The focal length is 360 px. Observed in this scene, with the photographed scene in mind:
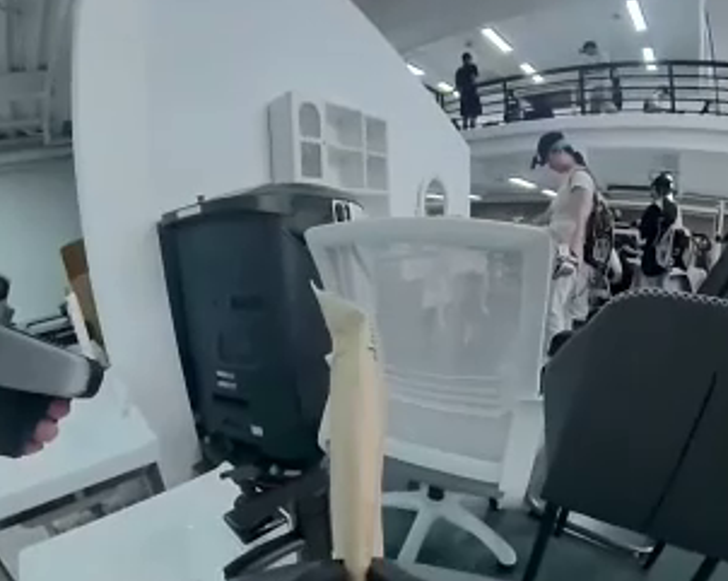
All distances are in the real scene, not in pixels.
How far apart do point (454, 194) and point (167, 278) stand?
3.48m

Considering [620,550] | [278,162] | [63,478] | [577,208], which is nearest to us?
[63,478]

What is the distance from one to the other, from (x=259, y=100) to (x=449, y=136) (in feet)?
7.57

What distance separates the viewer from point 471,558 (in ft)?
2.66

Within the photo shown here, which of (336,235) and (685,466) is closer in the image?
(685,466)

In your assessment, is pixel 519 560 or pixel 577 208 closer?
pixel 519 560

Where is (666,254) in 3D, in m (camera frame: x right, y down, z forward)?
(2.500, -0.430, 2.615)

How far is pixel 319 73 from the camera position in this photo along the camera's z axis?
276.4 cm

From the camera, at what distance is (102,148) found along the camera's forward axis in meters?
1.08

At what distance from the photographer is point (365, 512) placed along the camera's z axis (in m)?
0.10

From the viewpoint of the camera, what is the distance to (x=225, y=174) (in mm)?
2319

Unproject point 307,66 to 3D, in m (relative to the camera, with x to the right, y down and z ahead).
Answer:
(-0.411, -1.723, 2.685)

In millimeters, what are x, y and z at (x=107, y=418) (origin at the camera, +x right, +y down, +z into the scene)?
(-662, 295, 771)

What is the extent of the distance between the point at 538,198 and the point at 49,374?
6220 mm

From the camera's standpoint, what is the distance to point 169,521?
0.45 m

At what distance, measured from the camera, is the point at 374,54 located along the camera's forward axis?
3.17 m

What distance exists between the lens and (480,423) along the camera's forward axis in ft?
2.18

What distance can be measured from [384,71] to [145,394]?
328.8 centimetres

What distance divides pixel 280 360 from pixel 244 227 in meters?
0.42

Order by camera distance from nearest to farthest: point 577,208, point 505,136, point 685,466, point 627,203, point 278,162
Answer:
point 685,466 → point 577,208 → point 278,162 → point 627,203 → point 505,136

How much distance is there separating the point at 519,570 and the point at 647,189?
228.82 inches

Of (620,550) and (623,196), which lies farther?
(623,196)

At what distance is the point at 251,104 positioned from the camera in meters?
2.41
